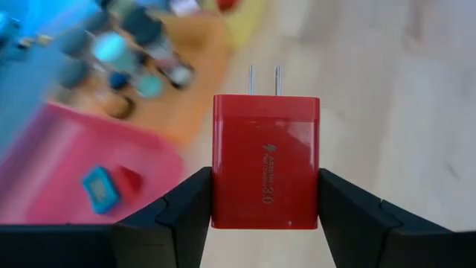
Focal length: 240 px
Q: What left/right and up/down correction puts the red wall charger at (265, 161) dead ahead of the jaws?
A: 0.0 inches to the right, 0.5 inches up
